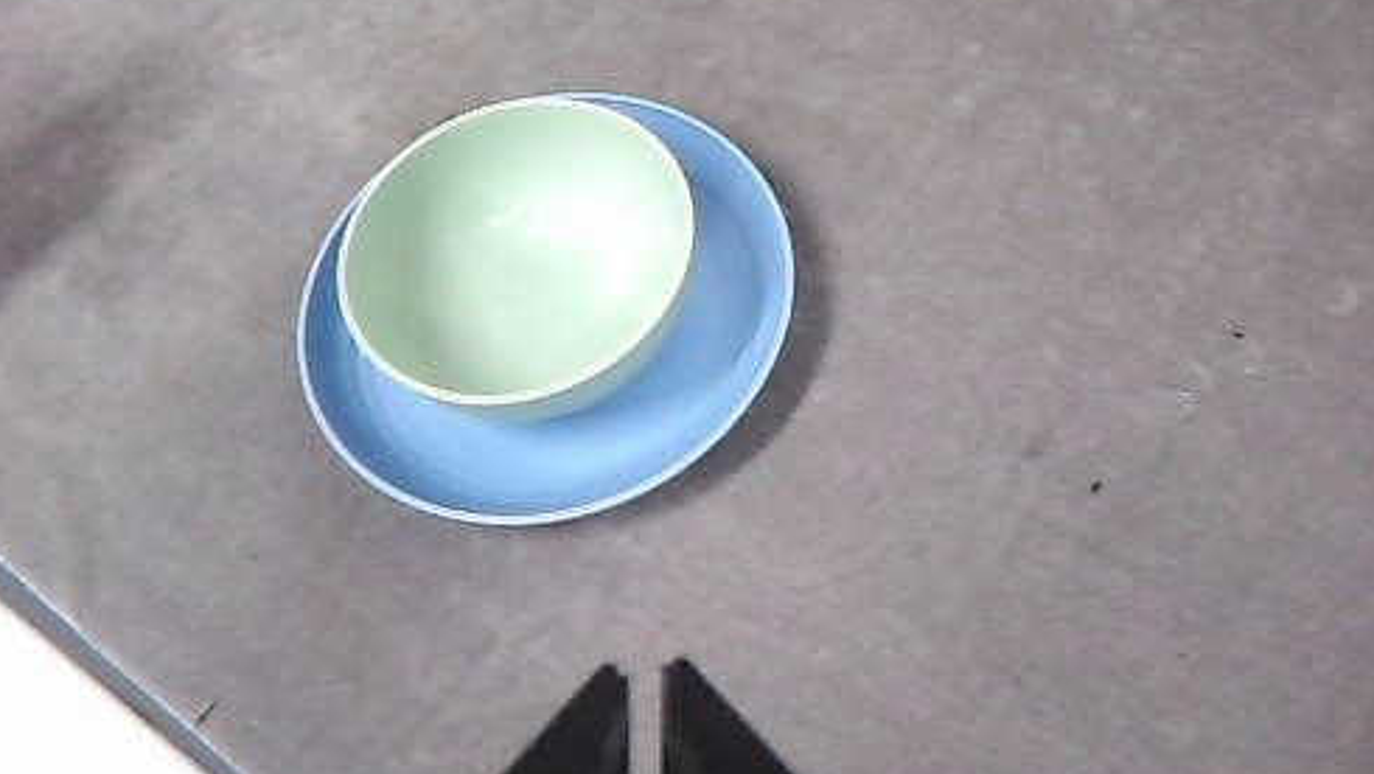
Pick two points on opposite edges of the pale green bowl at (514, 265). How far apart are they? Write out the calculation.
Physical span ≈ 12.6 cm
Opposite edges: (465, 405), (566, 102)
Span in pixels = √((566 - 465)² + (405 - 102)²) = 319 px
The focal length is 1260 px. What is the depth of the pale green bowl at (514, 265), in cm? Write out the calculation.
Depth = focal length × physical span / span in pixels = 1260 × 12.6 / 319 = 49.8 cm
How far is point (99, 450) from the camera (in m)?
0.53
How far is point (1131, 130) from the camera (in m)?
0.52
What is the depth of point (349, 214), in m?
0.51
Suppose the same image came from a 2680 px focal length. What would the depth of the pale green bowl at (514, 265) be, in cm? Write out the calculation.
Depth = focal length × physical span / span in pixels = 2680 × 12.6 / 319 = 105.9 cm
